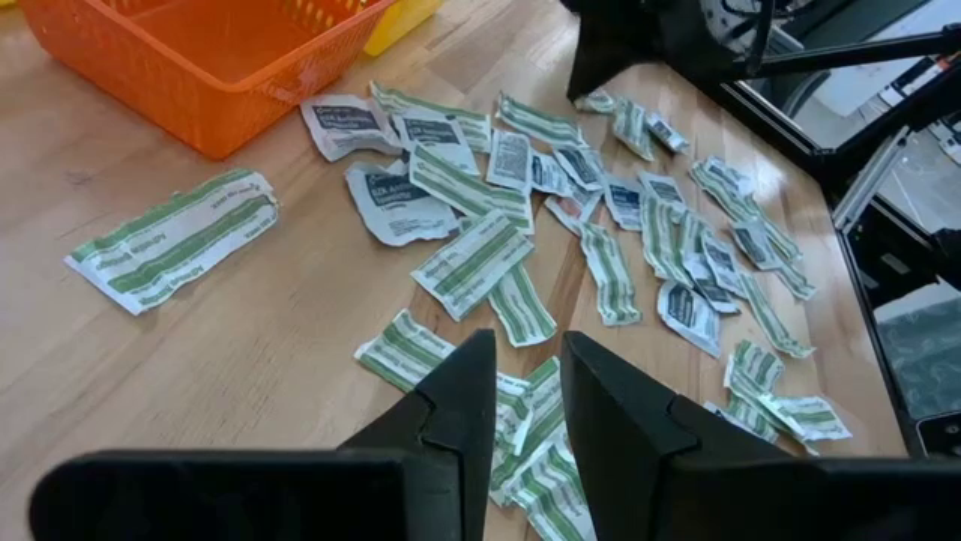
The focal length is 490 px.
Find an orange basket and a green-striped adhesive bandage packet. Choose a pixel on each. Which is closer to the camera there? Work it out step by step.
Orange basket: at (237, 59), depth ≈ 27.7 cm
Green-striped adhesive bandage packet: at (165, 247), depth ≈ 20.0 cm
Compare the depths: 20.0 < 27.7
Answer: green-striped adhesive bandage packet
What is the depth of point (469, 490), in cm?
6.5
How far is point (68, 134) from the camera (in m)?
0.207
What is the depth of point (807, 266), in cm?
50.9
